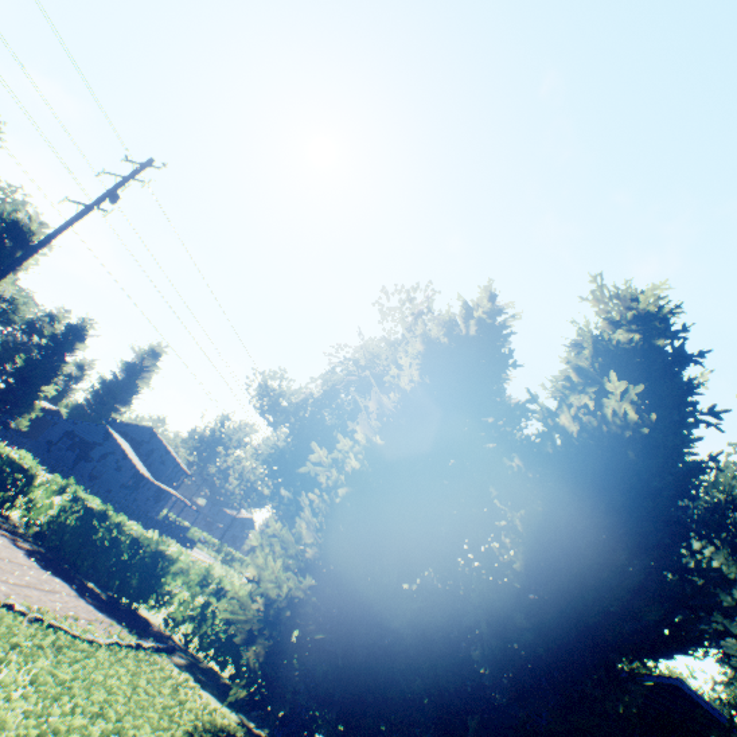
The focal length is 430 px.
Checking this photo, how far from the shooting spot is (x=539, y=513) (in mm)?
8507

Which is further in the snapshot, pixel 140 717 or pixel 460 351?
pixel 460 351

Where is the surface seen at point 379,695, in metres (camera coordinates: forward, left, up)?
(7.33, -0.22, -5.52)

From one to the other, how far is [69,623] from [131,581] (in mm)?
3890

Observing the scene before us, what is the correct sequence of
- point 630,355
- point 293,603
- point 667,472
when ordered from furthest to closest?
point 630,355, point 667,472, point 293,603

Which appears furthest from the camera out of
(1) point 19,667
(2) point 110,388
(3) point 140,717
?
(2) point 110,388

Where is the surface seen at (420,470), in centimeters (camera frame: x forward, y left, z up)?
(1032, -127, -244)

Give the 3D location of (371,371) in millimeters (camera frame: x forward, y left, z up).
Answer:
(26624, -292, -223)

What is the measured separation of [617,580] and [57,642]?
32.6 feet

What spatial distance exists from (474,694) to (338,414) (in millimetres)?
19712

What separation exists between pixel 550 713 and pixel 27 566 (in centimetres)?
1192

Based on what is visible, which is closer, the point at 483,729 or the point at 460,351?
the point at 483,729

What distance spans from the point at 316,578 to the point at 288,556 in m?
0.86

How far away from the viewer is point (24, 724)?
5.09m

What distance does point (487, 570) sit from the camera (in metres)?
8.98

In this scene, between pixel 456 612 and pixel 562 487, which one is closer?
pixel 456 612

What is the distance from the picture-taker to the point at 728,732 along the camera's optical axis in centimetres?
704

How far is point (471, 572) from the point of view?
944cm

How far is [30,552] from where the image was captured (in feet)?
40.3

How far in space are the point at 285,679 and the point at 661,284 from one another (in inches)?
547

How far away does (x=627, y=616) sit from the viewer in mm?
7440

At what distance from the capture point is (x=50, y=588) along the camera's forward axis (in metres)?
10.3

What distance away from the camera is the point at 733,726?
7000 millimetres
